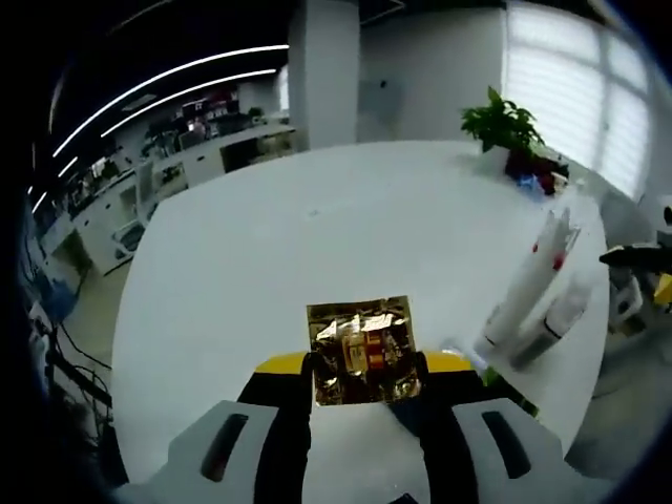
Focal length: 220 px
<question>Tell me how much more distant the white table at pixel (315, 231) is than the tall white bottle at pixel (528, 281). Use a full sentence.</question>
<answer>With the tall white bottle at pixel (528, 281) set to zero depth, the white table at pixel (315, 231) sits at 0.272 meters.</answer>
<question>From the camera, how far is the potted plant at pixel (504, 124)? Use a full sentence.</question>
<answer>The depth at the potted plant at pixel (504, 124) is 0.657 meters.</answer>
<question>Depth to the spot at (175, 291), please. Use a full sentence.</question>
<answer>From the viewpoint of this photo, the spot at (175, 291) is 0.284 meters away.</answer>
<question>Depth estimate for the spot at (259, 271), please. Use a full sentence.</question>
<answer>The distance between the lens and the spot at (259, 271) is 0.326 meters.</answer>
<question>Please compute the straight-line distance between the tall white bottle at pixel (528, 281) and the white table at pixel (315, 231). Use a full sentence.</question>
<answer>The actual distance between the tall white bottle at pixel (528, 281) and the white table at pixel (315, 231) is close to 0.352 meters.</answer>
<question>depth from camera for the spot at (358, 140)
Use a full sentence.</question>
<answer>The depth of the spot at (358, 140) is 3.280 meters.</answer>
<question>Where along the depth axis is the spot at (219, 377), counting from the camera? Use a full sentence.</question>
<answer>The depth at the spot at (219, 377) is 0.192 meters.</answer>
<question>What's the z-distance of the spot at (246, 122) from the camera? Use a full sentence.</question>
<answer>The z-distance from the camera to the spot at (246, 122) is 2.605 meters.</answer>
